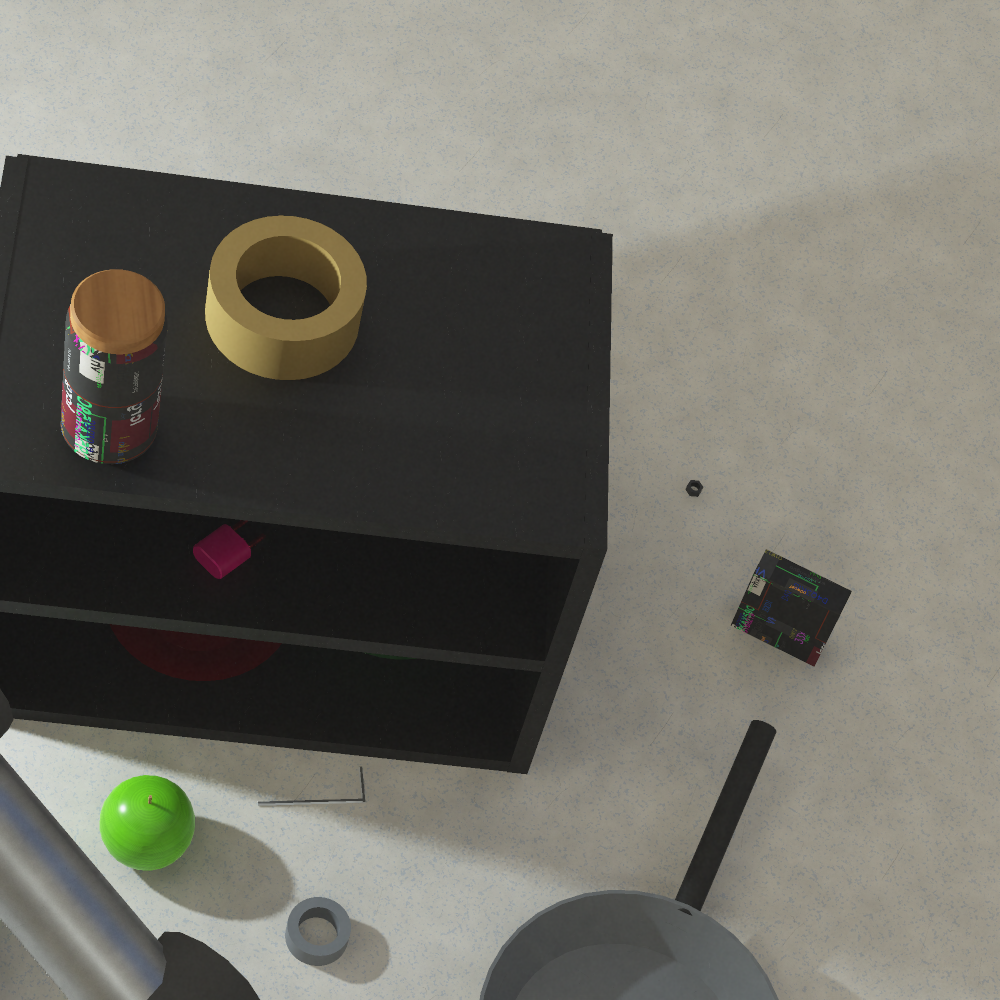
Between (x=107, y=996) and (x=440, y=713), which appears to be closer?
(x=107, y=996)

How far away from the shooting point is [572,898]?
2.18 m

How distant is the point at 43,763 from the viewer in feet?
7.29

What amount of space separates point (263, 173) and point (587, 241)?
0.53 metres

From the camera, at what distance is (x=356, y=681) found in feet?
7.51

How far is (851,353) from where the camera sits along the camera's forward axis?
8.459 feet

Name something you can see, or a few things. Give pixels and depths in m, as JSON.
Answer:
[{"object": "hex key", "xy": [323, 801], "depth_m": 2.240}, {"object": "box", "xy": [790, 607], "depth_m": 2.337}]

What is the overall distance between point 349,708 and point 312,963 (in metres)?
0.22

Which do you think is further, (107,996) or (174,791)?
(174,791)

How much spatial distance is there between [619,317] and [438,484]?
0.59 m

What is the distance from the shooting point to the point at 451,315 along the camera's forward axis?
2.10 meters

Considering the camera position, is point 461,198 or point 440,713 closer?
point 440,713

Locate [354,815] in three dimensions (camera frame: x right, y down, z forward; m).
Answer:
(-0.116, 0.251, 2.241)

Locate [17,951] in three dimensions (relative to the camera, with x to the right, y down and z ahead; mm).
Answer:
(-365, 342, 2133)

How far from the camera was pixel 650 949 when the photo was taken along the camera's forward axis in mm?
2213

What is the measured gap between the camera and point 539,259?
213.8cm

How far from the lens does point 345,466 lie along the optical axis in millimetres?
2007

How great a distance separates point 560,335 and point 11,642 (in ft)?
1.71
